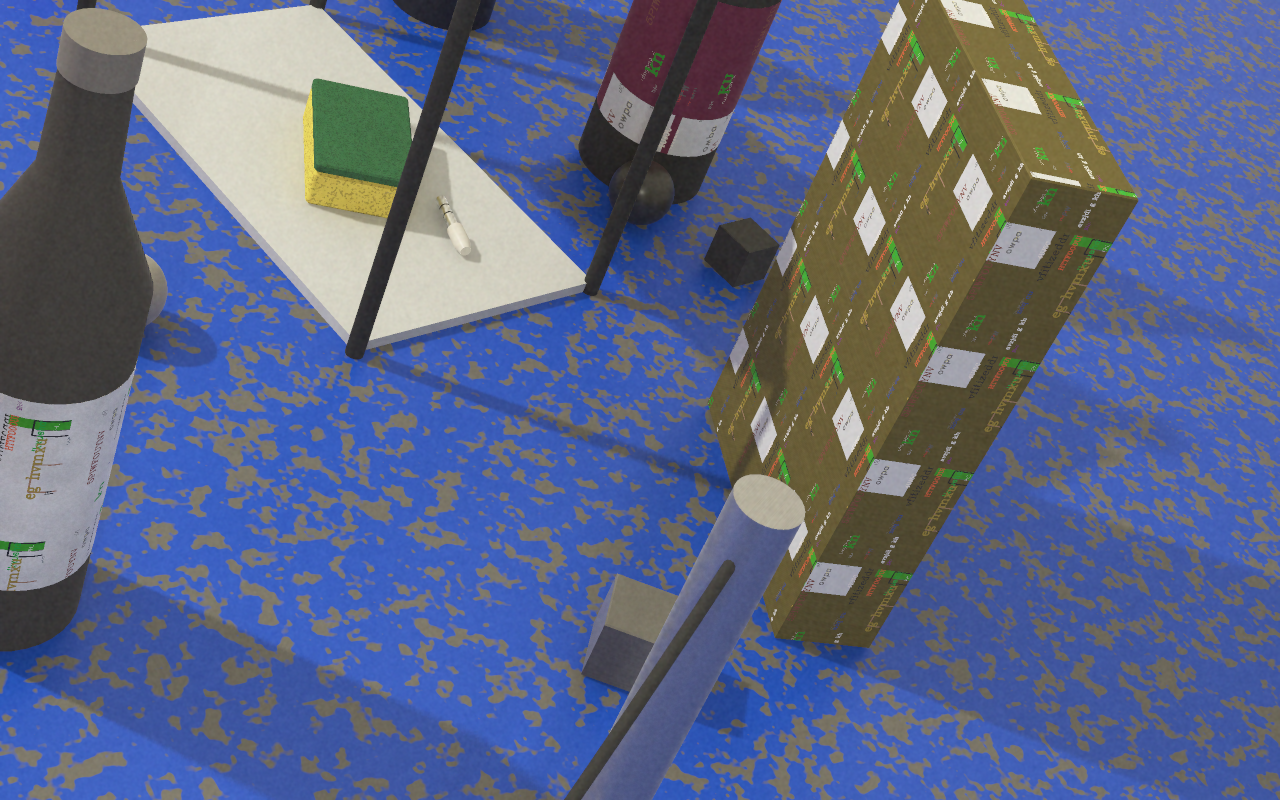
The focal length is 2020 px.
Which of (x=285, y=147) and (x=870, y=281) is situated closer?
(x=870, y=281)

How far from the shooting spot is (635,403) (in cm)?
117.6

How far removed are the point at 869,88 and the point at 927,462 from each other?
0.661 ft

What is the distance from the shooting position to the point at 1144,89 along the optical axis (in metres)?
1.742

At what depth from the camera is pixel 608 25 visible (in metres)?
1.506

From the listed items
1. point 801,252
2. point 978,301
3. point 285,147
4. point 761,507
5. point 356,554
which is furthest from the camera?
point 285,147

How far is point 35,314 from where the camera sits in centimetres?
77.4

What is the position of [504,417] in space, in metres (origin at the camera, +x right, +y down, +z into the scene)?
(-0.076, 0.010, 1.127)

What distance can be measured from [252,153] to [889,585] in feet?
1.546

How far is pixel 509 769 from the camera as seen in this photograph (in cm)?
93.8

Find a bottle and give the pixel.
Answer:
[67, 326]

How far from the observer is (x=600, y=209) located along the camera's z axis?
4.320ft

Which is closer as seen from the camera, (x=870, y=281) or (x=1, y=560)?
(x=1, y=560)

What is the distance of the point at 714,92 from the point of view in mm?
1293

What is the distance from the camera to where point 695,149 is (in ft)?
4.339

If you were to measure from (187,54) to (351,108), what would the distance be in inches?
4.84

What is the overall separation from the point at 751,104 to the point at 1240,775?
24.46 inches

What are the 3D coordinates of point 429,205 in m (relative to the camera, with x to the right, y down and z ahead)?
(-0.130, -0.120, 1.243)
